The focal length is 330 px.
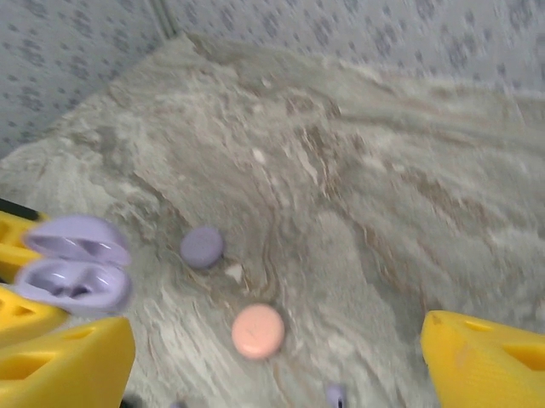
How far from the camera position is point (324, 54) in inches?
23.68

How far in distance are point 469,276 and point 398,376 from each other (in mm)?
117

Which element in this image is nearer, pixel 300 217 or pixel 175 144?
pixel 300 217

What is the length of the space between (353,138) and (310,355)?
0.285 m

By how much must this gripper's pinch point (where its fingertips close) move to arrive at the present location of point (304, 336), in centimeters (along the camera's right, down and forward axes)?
(2.7, 8.9, 21.7)

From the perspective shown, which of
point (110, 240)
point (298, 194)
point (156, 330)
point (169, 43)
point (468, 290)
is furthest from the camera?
point (169, 43)

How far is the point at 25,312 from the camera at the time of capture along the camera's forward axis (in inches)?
5.51

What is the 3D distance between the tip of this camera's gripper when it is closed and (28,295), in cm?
11.6

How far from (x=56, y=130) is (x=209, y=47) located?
0.346 metres

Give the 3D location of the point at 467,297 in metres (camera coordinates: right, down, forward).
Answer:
(0.178, 0.087, 0.303)

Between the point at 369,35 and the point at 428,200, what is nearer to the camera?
the point at 428,200

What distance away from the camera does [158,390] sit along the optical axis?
305 mm

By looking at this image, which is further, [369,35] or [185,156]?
[369,35]

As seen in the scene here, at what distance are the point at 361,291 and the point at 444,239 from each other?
104mm

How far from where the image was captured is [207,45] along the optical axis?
0.714 m

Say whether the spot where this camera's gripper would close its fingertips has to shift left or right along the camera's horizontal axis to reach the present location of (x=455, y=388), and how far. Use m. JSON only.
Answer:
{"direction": "right", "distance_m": 0.043}

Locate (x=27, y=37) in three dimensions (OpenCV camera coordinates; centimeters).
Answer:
(-45.3, -30.5, 60.6)

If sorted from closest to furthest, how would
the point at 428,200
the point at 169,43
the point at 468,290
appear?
1. the point at 468,290
2. the point at 428,200
3. the point at 169,43

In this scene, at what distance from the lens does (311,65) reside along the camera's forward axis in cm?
58.6

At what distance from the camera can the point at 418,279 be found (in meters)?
0.322

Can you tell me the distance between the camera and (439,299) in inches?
12.06

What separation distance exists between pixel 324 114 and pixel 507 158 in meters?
0.241

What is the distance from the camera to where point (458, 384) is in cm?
7.8

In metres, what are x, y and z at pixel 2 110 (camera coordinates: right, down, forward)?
(-0.508, -0.173, 0.615)

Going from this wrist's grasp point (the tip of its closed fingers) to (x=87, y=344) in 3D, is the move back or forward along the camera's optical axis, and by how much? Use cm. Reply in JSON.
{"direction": "back", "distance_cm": 2.0}

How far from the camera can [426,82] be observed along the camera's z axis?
499 millimetres

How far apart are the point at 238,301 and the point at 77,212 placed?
28.9 centimetres
